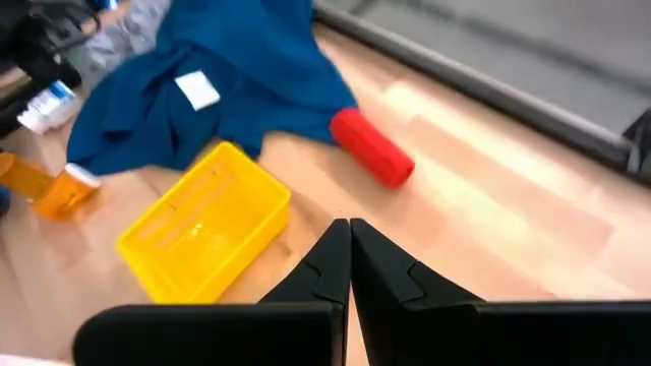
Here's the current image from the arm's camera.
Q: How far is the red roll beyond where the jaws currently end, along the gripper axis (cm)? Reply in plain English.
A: Approximately 26.1 centimeters.
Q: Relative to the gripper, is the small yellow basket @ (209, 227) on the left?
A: yes
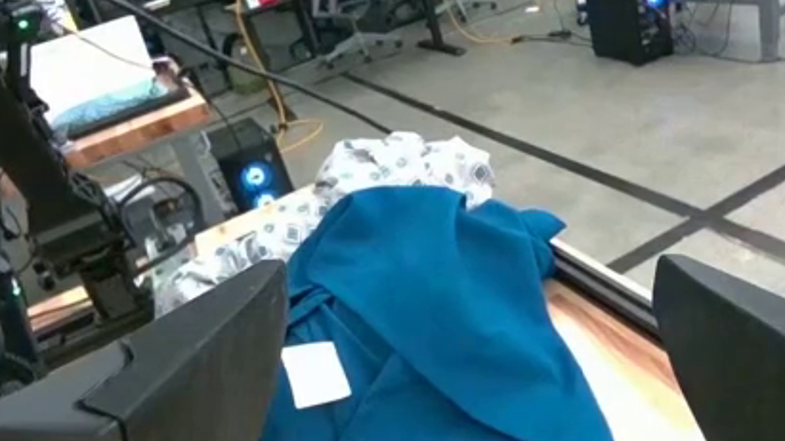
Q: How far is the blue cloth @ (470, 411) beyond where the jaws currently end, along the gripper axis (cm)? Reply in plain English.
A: Approximately 25.4 centimeters.
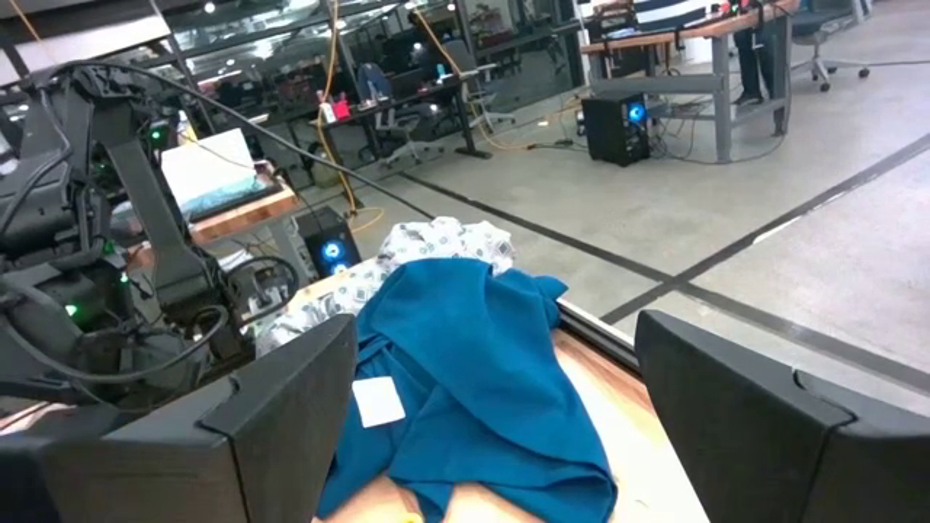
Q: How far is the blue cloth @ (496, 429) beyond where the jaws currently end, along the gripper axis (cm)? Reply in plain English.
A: Approximately 25.5 centimeters.
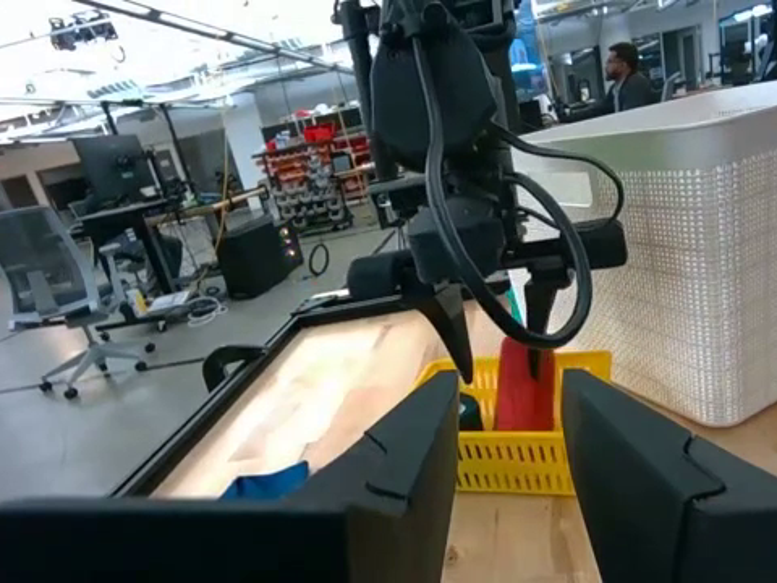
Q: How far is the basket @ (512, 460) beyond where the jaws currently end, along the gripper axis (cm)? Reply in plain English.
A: Approximately 19.0 centimeters.
